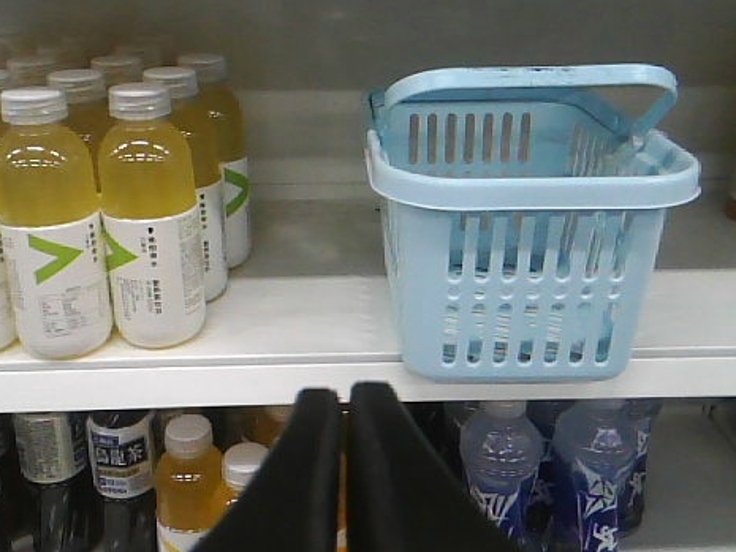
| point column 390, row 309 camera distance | 62.6 cm |
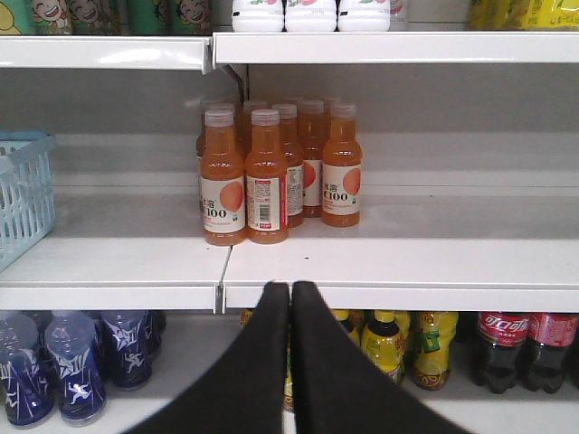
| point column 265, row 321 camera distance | 9.3 cm |
